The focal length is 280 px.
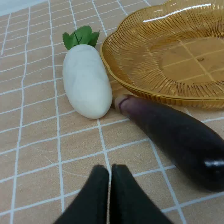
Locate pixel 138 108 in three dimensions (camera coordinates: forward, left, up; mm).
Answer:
(279, -27, 3)

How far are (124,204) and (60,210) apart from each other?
179 mm

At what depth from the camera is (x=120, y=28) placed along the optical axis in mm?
399

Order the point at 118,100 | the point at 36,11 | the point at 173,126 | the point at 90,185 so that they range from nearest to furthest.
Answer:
1. the point at 90,185
2. the point at 173,126
3. the point at 118,100
4. the point at 36,11

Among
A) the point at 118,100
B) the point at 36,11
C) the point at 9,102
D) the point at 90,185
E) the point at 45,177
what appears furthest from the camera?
the point at 36,11

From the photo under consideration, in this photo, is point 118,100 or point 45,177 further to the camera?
point 118,100

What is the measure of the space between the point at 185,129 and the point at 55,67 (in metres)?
0.26

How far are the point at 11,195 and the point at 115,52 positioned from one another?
0.735ft

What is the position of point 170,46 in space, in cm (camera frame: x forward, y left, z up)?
(40.2, -8.3, 9.2)

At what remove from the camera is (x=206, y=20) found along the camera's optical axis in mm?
405

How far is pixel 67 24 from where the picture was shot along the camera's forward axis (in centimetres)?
54.3

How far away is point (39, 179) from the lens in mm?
275

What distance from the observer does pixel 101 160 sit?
0.28 meters

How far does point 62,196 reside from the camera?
25.5 centimetres

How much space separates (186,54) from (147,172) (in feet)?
0.64

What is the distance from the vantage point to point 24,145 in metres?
0.32

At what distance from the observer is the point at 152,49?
0.41m

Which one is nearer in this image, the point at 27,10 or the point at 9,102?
the point at 9,102

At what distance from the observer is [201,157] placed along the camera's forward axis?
0.681 feet

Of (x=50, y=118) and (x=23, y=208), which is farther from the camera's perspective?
(x=50, y=118)

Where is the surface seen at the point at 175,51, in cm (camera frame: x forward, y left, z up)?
(39.3, -8.7, 8.3)

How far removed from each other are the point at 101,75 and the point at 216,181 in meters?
0.16

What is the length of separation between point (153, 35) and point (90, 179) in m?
0.35
